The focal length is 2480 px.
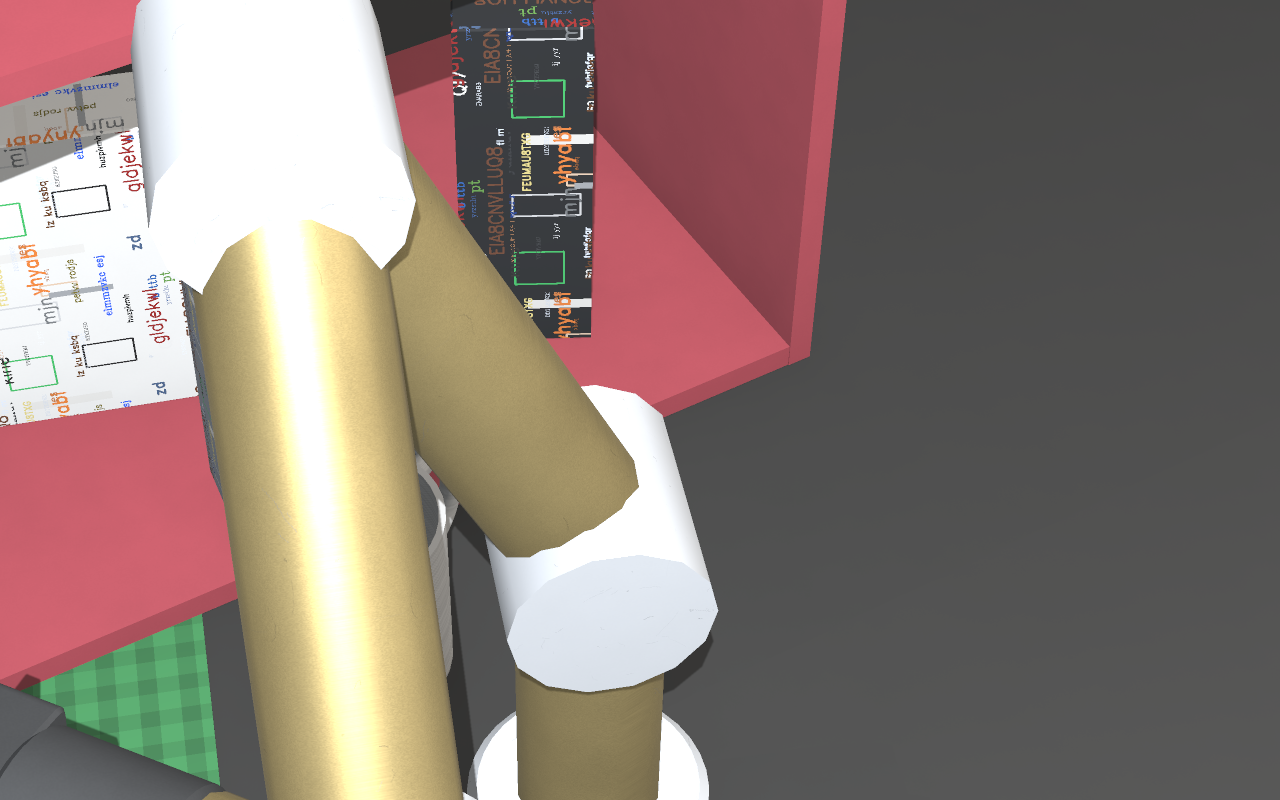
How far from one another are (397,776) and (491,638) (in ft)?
1.254

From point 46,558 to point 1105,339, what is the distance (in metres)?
0.527

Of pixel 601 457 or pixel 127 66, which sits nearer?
pixel 601 457

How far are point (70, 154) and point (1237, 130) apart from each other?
2.117ft

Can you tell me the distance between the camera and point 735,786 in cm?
105.4

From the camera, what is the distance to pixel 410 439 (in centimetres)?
74.0

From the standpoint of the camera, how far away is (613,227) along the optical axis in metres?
1.273

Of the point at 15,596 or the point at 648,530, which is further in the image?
the point at 15,596

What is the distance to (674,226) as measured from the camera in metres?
1.275

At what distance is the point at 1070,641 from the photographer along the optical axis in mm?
1112

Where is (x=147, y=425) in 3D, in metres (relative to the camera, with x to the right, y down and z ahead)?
(-0.233, 0.012, 1.171)

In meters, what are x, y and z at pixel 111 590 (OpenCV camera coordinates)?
(-0.235, 0.085, 1.102)

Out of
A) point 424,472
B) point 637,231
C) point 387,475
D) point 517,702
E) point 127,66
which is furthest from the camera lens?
point 127,66

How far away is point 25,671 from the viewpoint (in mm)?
1072

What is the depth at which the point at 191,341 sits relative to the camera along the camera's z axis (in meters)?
1.086

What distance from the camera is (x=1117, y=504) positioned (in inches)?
46.03

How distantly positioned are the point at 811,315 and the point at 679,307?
0.226ft
